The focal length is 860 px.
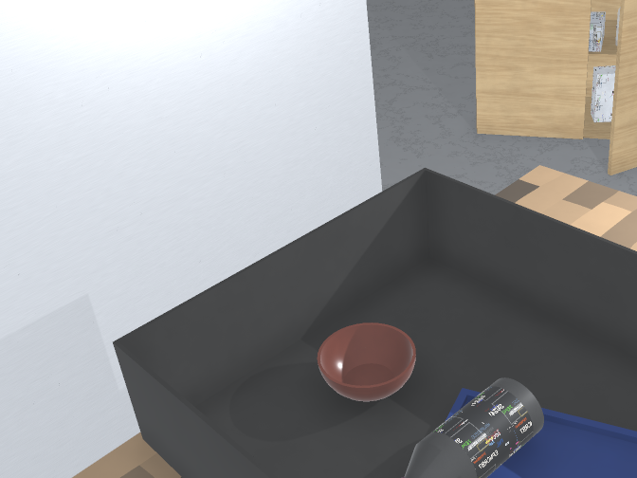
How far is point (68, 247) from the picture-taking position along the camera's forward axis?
1.090m

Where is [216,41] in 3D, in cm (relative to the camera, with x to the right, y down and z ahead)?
(-13.5, -26.2, 114.0)

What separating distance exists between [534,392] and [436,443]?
0.533ft

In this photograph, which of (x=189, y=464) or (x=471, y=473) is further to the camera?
(x=189, y=464)

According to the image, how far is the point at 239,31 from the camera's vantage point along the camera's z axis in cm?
116.0

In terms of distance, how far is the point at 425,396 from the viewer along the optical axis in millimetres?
822

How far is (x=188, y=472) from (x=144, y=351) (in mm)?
115

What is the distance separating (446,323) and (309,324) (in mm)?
146

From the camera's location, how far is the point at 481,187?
2440 mm

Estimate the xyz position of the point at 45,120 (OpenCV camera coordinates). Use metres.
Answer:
(-0.320, -0.138, 1.011)

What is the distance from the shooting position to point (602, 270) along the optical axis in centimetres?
81.9

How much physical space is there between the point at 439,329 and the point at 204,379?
0.821 ft

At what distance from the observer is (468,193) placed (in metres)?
0.917

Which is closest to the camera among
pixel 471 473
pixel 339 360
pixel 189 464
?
pixel 471 473

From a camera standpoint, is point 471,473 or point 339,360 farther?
point 339,360

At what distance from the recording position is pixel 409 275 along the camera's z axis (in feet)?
3.252

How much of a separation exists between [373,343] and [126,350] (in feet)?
0.831

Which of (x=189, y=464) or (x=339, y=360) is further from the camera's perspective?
(x=339, y=360)

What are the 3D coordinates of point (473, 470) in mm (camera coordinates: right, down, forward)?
(124, 185, 686)

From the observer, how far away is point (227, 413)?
0.834 metres

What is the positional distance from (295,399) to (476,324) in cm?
21.0

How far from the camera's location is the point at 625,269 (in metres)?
0.797

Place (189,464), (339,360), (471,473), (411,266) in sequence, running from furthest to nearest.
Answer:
(411,266) > (339,360) > (189,464) > (471,473)
